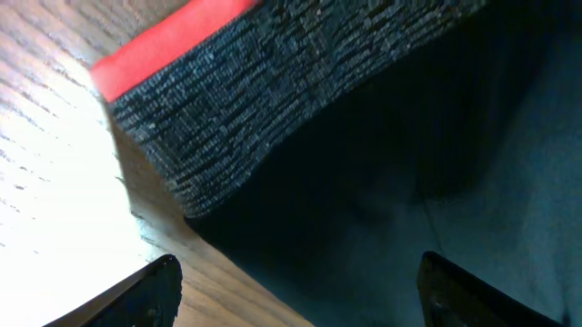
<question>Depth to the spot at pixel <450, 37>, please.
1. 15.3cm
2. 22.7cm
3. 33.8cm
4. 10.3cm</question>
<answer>4. 10.3cm</answer>
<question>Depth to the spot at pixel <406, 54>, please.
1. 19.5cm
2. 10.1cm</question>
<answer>2. 10.1cm</answer>
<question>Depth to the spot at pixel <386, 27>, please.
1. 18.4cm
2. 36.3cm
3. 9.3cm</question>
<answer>3. 9.3cm</answer>
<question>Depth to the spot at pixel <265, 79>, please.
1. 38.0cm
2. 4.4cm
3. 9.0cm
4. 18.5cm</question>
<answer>3. 9.0cm</answer>
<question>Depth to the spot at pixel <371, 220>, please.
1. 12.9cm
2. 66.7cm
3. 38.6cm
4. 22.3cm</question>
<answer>1. 12.9cm</answer>
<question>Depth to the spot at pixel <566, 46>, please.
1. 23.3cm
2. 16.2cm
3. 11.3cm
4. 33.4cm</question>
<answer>3. 11.3cm</answer>
